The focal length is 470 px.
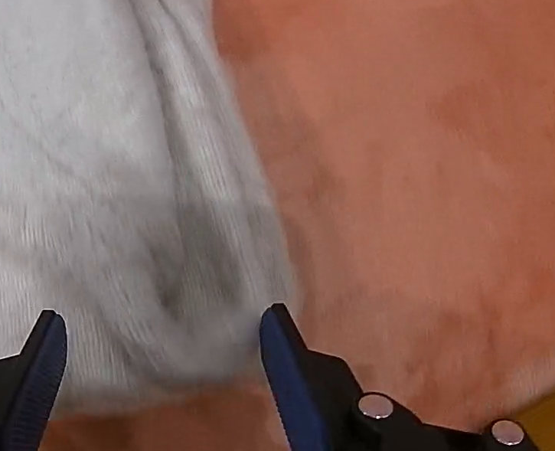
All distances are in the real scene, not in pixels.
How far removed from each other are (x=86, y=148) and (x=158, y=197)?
0.03 m

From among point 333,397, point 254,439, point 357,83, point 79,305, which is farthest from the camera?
point 357,83

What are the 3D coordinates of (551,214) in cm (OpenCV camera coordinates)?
(9.9, -0.2, 14.8)

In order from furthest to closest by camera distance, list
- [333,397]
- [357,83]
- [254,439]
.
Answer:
[357,83] > [254,439] > [333,397]

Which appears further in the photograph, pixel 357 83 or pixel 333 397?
pixel 357 83

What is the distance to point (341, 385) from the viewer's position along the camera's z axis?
9.1cm

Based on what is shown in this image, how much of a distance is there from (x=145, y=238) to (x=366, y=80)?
107 millimetres

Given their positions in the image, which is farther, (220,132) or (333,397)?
(220,132)

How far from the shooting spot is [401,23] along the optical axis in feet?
0.60

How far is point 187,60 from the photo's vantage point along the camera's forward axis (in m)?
0.17

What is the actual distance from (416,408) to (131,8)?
17.4 cm

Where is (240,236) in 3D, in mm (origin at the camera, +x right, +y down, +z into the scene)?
(-11, 4, 147)

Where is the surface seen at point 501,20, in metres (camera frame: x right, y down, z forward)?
(0.101, -0.083, 0.173)

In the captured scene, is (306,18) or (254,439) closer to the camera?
(254,439)

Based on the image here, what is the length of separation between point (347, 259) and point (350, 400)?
0.08 metres

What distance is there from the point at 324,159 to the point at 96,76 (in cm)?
8.7

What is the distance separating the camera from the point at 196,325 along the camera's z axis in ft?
0.45

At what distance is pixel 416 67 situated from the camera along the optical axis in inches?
6.95

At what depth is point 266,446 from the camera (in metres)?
0.15

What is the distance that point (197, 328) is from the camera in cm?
13.7

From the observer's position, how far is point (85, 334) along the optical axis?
126 millimetres

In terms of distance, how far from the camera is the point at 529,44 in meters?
0.17

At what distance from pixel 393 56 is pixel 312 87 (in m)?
0.04
